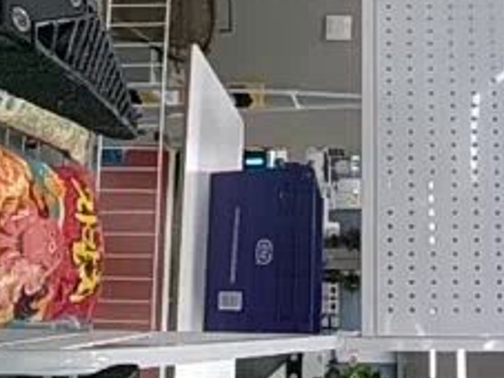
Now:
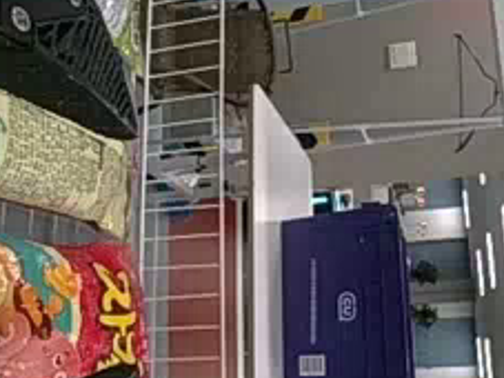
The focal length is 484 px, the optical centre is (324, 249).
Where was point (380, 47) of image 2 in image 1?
[318, 18]
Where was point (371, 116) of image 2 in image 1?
[303, 84]
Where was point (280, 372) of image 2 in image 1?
[201, 305]
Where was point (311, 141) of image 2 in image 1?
[247, 100]
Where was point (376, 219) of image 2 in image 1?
[294, 177]
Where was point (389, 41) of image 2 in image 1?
[327, 12]
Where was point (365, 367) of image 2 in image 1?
[275, 305]
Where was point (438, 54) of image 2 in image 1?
hidden
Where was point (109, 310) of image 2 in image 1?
[81, 210]
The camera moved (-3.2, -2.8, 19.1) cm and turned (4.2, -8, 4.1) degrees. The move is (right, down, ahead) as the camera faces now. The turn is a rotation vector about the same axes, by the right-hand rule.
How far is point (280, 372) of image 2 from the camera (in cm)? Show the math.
In image 1: (201, 305)
Lens distortion: small
Corrected for the turn = (201, 305) rotated by (-4.2, 8, -4.1) degrees = (275, 346)
Disparity in y = 346 - 372 = -26 px
Pixels from centre = 346 - 249 = 97 px
Depth = (focal length · move down - pixels from centre · move ahead) / disparity = (484 · (-2.8) - 97 · 19.1) / (-26) = (-1355.2 - 1852.7) / (-26) = -3207.9 / (-26) = 123.4 cm
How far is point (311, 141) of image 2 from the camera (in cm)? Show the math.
In image 1: (247, 100)
Lens distortion: small
Corrected for the turn = (247, 100) rotated by (-4.2, 8, -4.1) degrees = (307, 143)
Disparity in x = 307 - 311 = -4 px, too small to triangulate
Depth ≈ 226.8 cm
